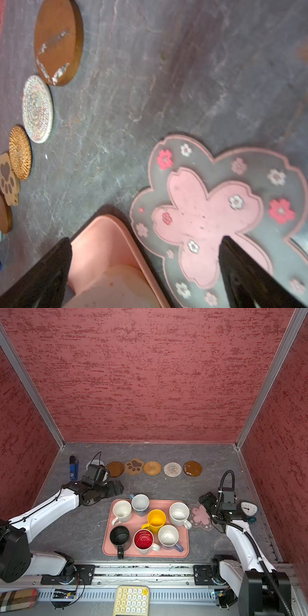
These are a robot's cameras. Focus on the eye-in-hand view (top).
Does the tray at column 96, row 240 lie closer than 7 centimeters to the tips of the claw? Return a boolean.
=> false
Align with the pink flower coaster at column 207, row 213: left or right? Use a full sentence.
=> Compared with the jaws, the pink flower coaster at column 207, row 213 is off to the right.
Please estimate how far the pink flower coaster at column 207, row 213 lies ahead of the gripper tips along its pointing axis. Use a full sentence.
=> Along the gripper's pointing direction, the pink flower coaster at column 207, row 213 lies ahead of the fingertips by 4.6 centimeters.
